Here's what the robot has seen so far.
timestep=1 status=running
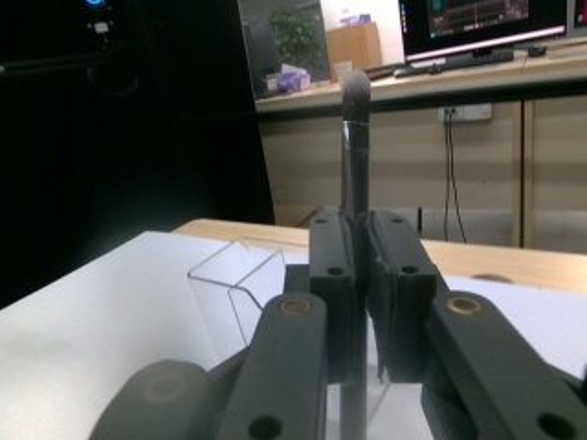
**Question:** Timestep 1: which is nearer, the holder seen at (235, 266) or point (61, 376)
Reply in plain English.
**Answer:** Of the holder seen at (235, 266) and point (61, 376), the lower depth value goes to the holder seen at (235, 266).

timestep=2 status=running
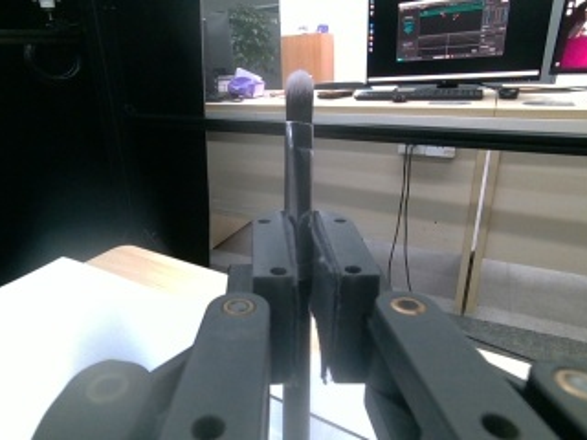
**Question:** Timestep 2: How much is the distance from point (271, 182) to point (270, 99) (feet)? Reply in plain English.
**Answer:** The 3D distance between point (271, 182) and point (270, 99) comes to 1.1 ft.

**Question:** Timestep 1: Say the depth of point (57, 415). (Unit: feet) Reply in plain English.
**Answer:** The distance from the camera to point (57, 415) is 1.1 ft.

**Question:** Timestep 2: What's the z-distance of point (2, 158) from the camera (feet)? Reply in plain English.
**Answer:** The distance from the camera to point (2, 158) is 3.8 ft.

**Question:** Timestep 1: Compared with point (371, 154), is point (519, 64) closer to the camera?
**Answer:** yes

